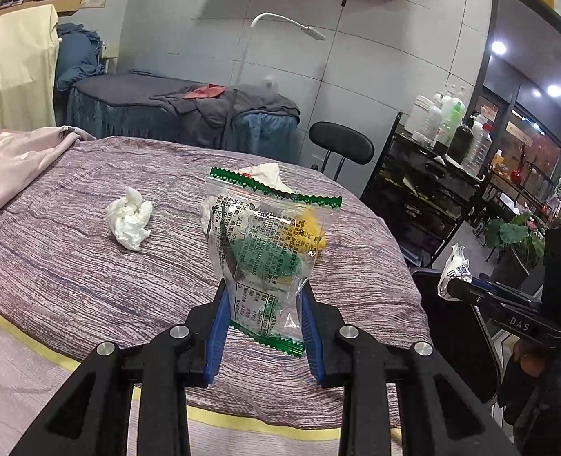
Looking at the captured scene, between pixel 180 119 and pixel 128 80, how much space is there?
1.074 metres

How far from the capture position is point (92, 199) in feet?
0.973

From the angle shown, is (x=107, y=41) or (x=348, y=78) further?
(x=107, y=41)

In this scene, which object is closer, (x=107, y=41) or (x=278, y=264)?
(x=278, y=264)

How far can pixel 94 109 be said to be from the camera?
100.4 centimetres

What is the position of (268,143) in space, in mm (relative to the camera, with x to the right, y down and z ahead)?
(-47, -332, 947)

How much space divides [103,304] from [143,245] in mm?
91

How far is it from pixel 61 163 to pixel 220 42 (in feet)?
4.604

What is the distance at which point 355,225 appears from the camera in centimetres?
35.4

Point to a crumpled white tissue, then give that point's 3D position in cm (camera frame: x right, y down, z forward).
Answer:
(129,224), at (-16.4, -0.3, 23.9)

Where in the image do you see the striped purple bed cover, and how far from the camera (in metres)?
[81, 275], 0.193 metres

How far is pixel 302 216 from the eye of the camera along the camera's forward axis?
106 millimetres

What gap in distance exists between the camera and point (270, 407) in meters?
0.160

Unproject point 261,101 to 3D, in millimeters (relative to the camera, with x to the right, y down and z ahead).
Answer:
(-72, -513, 924)

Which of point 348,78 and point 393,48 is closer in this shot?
point 393,48

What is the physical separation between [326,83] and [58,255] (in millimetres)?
1292

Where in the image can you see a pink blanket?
[0,168]

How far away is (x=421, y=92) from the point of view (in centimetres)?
90.7

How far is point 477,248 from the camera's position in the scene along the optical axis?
98.99 inches

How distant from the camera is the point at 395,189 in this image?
2.417 feet
